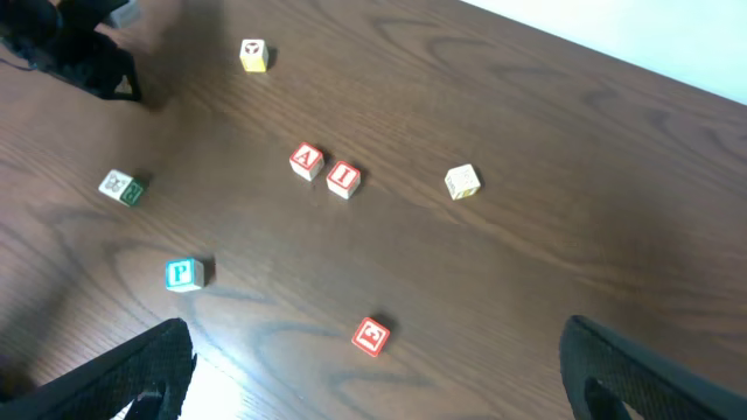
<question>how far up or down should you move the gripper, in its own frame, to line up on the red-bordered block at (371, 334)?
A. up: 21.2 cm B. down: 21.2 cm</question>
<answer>B</answer>
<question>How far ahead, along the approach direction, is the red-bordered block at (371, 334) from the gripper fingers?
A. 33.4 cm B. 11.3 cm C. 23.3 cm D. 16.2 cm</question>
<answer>C</answer>
